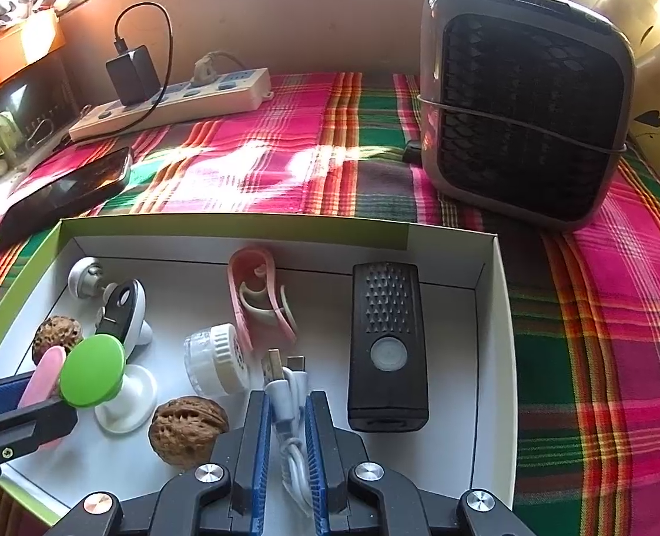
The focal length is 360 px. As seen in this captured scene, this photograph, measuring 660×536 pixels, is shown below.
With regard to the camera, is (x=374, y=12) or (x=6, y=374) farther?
(x=374, y=12)

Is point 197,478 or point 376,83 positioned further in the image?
point 376,83

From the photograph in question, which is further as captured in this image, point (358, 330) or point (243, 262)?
point (243, 262)

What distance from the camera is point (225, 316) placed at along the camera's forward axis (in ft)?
0.531

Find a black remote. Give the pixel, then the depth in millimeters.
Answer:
(387, 341), 124 millimeters

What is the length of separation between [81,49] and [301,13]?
0.369 m

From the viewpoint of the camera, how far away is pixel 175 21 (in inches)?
15.54

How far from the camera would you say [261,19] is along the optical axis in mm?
390

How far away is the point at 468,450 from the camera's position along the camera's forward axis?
114 mm

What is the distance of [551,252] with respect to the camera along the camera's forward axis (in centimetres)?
18.1

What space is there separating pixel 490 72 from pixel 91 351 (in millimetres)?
215

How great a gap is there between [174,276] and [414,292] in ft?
0.405

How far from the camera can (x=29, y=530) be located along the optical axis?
0.286 feet

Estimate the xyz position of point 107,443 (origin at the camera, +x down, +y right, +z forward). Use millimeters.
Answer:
(74, -94, 120)

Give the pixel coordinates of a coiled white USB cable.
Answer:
(287, 388)

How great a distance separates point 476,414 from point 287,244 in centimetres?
11.0

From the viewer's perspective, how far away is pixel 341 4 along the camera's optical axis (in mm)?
363

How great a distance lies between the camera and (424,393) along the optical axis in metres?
0.111

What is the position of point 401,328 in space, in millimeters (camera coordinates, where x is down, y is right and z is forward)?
(21, 26, 127)

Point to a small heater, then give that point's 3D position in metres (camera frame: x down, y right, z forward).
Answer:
(528,100), at (-0.083, 0.097, 0.142)
